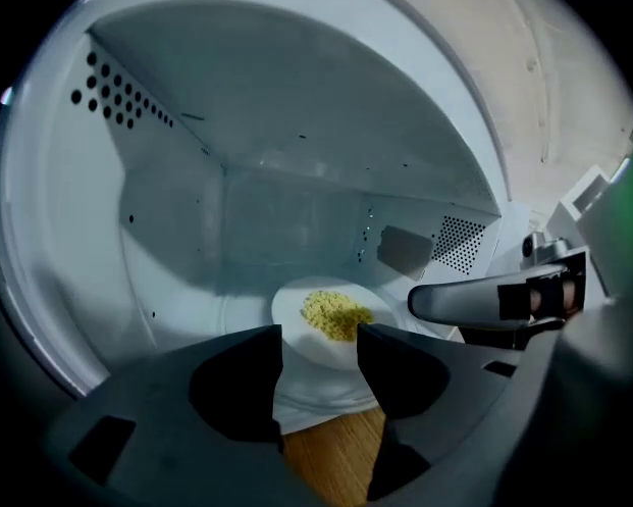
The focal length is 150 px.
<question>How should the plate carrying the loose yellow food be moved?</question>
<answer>Keep it level and move slowly.</answer>
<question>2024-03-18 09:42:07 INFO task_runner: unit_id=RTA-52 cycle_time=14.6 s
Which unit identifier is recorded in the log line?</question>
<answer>The recorded unit identifier is RTA-52.</answer>
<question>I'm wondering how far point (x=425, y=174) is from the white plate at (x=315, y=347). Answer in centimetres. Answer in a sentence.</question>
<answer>Point (x=425, y=174) lies at a distance from the white plate at (x=315, y=347) of about 22.0 centimetres.</answer>
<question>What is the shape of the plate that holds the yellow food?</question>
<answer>The plate is round.</answer>
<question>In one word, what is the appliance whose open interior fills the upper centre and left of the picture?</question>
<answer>Microwave</answer>
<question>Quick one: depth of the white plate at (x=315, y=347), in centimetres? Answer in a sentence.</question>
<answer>The white plate at (x=315, y=347) has a depth from the camera of 13.6 centimetres.</answer>
